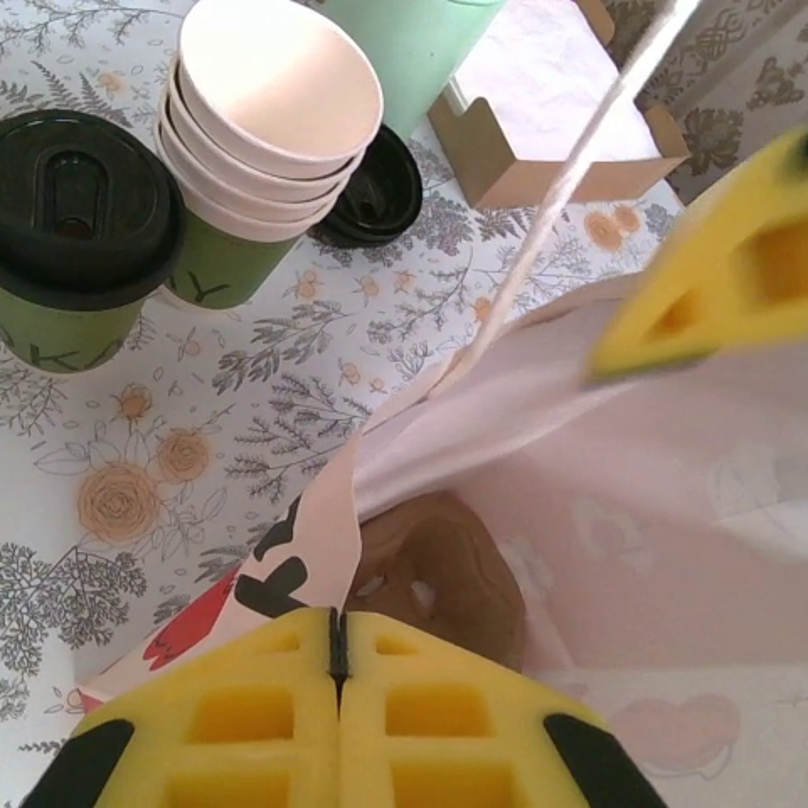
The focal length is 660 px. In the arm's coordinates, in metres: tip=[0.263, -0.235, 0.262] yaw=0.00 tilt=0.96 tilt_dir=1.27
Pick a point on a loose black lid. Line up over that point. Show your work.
Loose black lid: pixel (374, 184)
Where the gripper would land: (130, 695)
Gap right in the picture ≈ 0.125 m
Gap up in the picture ≈ 0.324 m
Picture right, in the arm's axes = (cos(yaw), sin(yaw)) = (cos(0.00), sin(0.00)) = (1.000, 0.000)
Picture up, in the arm's axes = (-sin(yaw), cos(yaw)) = (0.000, 1.000)
Move = gap right * picture right + gap up * picture up = 0.125 * (1.000, 0.000) + 0.324 * (0.000, 1.000) = (0.125, 0.324) m
Target = tip + move = (0.263, -0.235) + (0.125, 0.324) = (0.388, 0.089) m
Distance to move = sqrt(0.125^2 + 0.324^2) = 0.347 m
Lined up to begin with (within 0.02 m)? 0.347 >= 0.02, so no
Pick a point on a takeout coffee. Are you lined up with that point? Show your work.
Takeout coffee: pixel (66, 221)
Where the gripper would land: (130, 695)
Gap right in the picture ≈ -0.056 m
Gap up in the picture ≈ 0.161 m
Picture right, in the arm's axes = (cos(yaw), sin(yaw)) = (cos(0.00), sin(0.00)) = (1.000, 0.000)
Picture up, in the arm's axes = (-sin(yaw), cos(yaw)) = (0.000, 1.000)
Move = gap right * picture right + gap up * picture up = -0.056 * (1.000, 0.000) + 0.161 * (0.000, 1.000) = (-0.056, 0.161) m
Target = tip + move = (0.263, -0.235) + (-0.056, 0.161) = (0.207, -0.074) m
Distance to move = sqrt((-0.056)^2 + 0.161^2) = 0.170 m
Lined up (within 0.02 m)? 0.170 >= 0.02, so no
